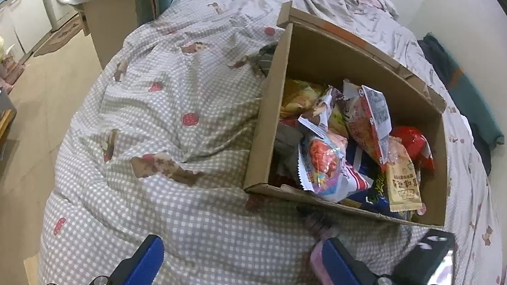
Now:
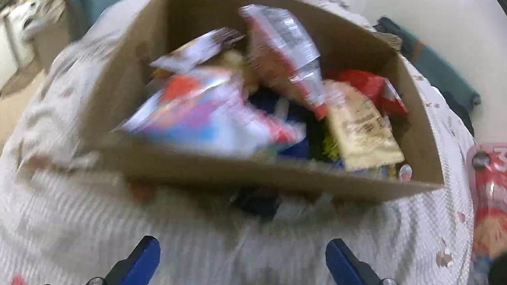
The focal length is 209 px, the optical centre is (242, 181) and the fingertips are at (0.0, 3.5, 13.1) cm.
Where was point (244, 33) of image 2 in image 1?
[343, 95]
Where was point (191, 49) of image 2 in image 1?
[323, 117]
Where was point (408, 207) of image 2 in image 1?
[417, 231]
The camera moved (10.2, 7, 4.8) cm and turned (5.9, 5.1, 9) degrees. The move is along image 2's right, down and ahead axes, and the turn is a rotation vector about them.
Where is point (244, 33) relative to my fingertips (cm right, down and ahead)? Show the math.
Match in image 1: (343, 95)
Lens distortion: too large to triangulate
Depth by eye ≈ 21.7 cm
Right of the camera ≈ 0.2 cm
Down from the camera ≈ -18.7 cm
From the fingertips = (right, down, depth) - fingertips = (0.2, -18.7, 21.7) - (0.0, 3.5, 13.1) = (0.2, -22.2, 8.6) cm
Between the fingers? no
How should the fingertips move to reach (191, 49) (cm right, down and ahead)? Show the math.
Match in image 1: (323, 117)
Lens distortion: too large to triangulate
Depth by eye ≈ 14.8 cm
Right of the camera ≈ -4.3 cm
Down from the camera ≈ -11.1 cm
From the fingertips = (right, down, depth) - fingertips = (-4.3, -11.1, 14.8) - (0.0, 3.5, 13.1) = (-4.3, -14.6, 1.7) cm
Between the fingers? no
